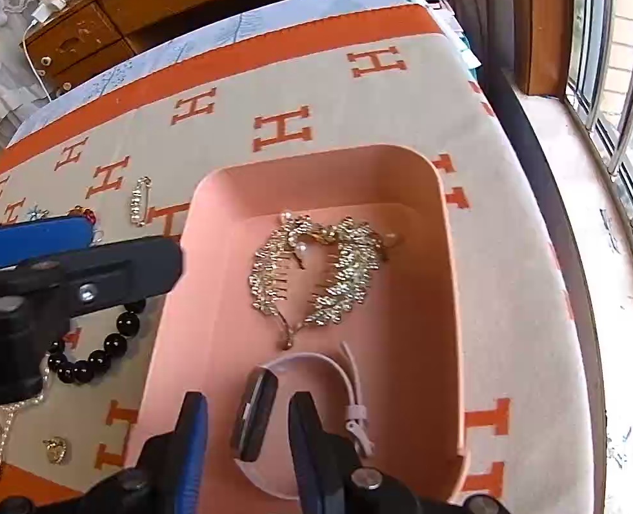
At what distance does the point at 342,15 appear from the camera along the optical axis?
378 mm

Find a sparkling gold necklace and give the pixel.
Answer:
(319, 268)

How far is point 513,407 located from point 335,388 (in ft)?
0.278

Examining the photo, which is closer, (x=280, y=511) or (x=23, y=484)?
(x=280, y=511)

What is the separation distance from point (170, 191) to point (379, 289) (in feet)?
0.601

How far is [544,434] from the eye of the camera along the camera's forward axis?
0.143 metres

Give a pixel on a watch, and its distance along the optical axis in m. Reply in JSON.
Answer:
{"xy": [253, 417], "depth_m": 0.157}

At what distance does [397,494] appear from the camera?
0.228ft

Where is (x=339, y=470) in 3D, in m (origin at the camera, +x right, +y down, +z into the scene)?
(0.007, 0.047, 0.079)

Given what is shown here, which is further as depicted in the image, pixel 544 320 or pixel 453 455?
pixel 544 320

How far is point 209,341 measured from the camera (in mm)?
201

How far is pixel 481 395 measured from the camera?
161 millimetres

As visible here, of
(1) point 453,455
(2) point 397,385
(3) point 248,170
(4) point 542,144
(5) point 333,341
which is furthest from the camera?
(4) point 542,144

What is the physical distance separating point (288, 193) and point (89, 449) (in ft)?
0.648

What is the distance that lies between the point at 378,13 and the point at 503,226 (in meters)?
0.292

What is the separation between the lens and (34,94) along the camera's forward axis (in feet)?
3.446

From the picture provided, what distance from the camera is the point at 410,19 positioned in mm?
344

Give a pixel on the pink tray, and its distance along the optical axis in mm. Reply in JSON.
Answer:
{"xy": [443, 257], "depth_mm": 161}

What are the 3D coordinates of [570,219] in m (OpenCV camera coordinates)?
(0.443, -0.076, 0.579)

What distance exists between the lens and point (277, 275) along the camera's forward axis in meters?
0.217
